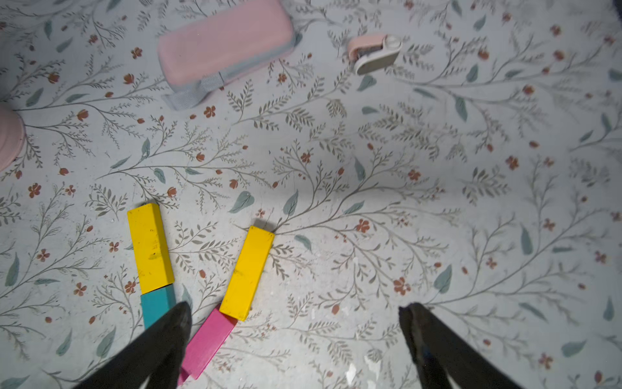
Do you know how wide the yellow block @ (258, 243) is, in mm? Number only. 29
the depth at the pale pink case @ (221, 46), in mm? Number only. 272
